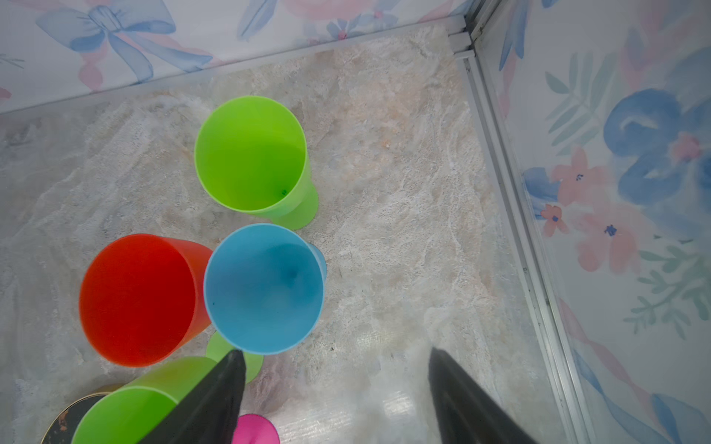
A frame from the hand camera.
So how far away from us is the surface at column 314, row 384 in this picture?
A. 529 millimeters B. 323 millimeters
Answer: B. 323 millimeters
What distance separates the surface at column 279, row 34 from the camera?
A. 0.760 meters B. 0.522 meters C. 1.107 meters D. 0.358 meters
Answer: D. 0.358 meters
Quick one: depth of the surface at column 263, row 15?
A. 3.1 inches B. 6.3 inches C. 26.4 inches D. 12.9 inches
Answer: D. 12.9 inches
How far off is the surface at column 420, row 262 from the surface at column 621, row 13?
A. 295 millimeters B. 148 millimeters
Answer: A. 295 millimeters
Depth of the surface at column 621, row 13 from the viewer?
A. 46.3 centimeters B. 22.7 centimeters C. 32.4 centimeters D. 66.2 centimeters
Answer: B. 22.7 centimeters
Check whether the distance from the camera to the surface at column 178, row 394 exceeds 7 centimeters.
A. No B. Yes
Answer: B. Yes
